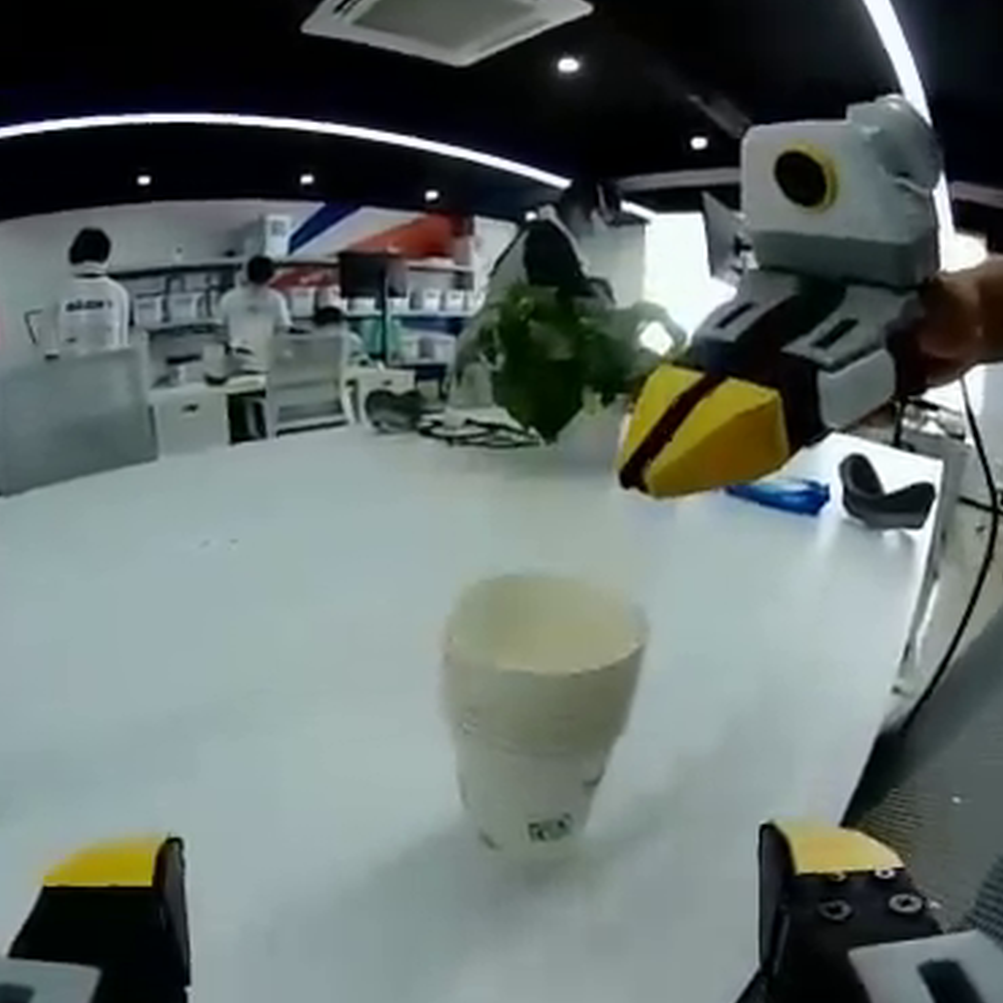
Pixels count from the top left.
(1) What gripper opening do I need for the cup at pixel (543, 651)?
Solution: 6.2 centimeters.
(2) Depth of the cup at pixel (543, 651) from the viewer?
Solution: 19.6 centimeters.
